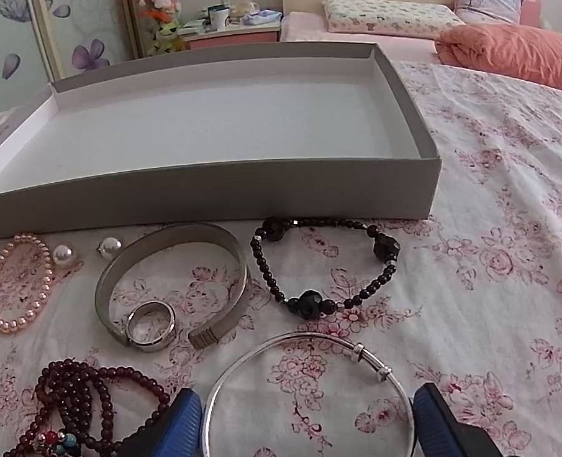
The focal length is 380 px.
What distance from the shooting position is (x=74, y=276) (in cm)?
17.1

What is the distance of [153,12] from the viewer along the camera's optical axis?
1792mm

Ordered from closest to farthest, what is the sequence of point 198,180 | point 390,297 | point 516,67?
point 390,297
point 198,180
point 516,67

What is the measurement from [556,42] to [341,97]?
3.808ft

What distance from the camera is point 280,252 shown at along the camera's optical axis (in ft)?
0.562

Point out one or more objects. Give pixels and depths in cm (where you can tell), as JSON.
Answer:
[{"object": "black bead bracelet", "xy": [328, 264]}, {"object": "thin silver bangle", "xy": [309, 438]}, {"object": "small silver ring", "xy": [151, 327]}, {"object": "wide silver cuff", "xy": [172, 280], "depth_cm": 16.4}]

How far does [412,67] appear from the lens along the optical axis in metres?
0.366

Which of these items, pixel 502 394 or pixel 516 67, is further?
pixel 516 67

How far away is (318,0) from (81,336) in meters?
2.167

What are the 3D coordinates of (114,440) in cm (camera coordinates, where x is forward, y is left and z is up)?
(11.0, 6.0, -7.1)

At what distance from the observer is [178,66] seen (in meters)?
0.334

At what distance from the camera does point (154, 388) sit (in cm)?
12.2

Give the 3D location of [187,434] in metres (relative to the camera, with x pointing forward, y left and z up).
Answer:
(0.094, 0.027, -0.056)

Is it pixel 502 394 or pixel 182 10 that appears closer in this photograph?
pixel 502 394

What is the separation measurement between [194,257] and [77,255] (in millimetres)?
68

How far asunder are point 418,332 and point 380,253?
1.56 inches

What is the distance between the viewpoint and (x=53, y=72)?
1.323m

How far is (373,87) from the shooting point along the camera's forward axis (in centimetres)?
29.8
